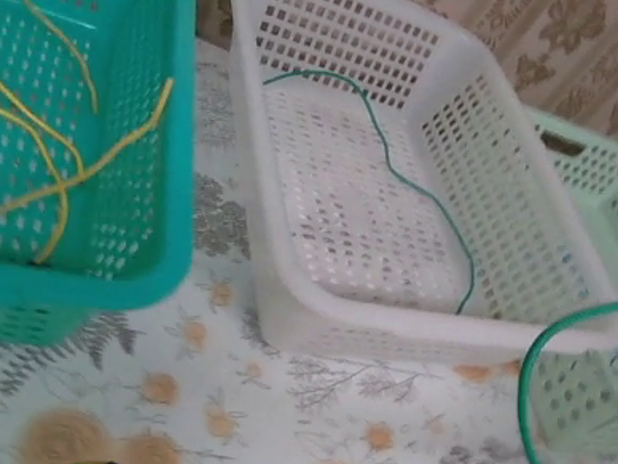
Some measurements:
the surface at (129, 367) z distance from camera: 14 inches.
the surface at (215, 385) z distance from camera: 14 inches.
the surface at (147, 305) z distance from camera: 10 inches.
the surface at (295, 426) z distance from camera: 14 inches.
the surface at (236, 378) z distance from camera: 14 inches.
